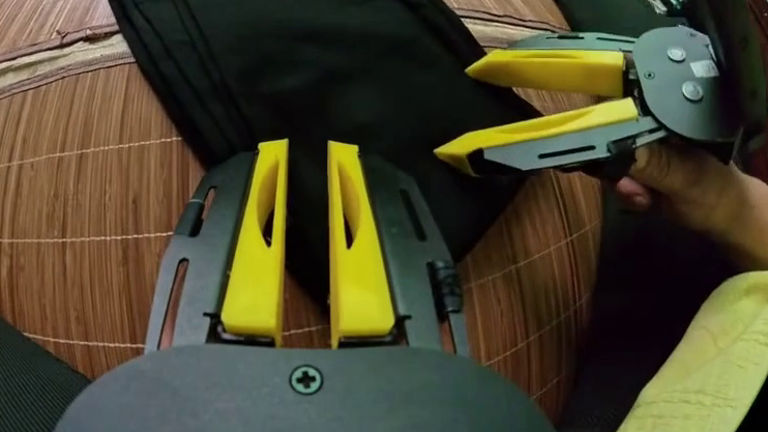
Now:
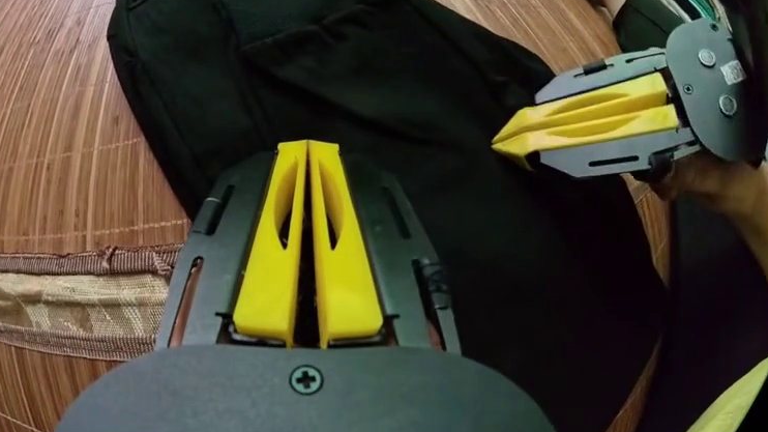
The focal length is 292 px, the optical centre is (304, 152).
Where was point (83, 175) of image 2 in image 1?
[61, 8]
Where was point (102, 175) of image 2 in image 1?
[73, 6]
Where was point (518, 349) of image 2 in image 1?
[298, 67]
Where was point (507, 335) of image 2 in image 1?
[287, 54]
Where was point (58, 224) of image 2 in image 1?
[38, 32]
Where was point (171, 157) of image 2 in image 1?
out of view
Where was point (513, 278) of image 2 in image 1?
[298, 23]
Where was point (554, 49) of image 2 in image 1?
out of view
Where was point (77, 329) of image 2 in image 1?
[25, 78]
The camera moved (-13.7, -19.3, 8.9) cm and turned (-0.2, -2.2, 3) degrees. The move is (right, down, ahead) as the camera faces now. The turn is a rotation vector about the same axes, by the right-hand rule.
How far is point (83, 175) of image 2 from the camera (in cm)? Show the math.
In image 1: (61, 8)
Lens distortion: too large to triangulate
Estimated depth ~ 20.0 cm
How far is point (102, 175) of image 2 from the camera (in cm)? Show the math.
In image 1: (73, 6)
Lens distortion: too large to triangulate
Estimated depth ~ 20.2 cm
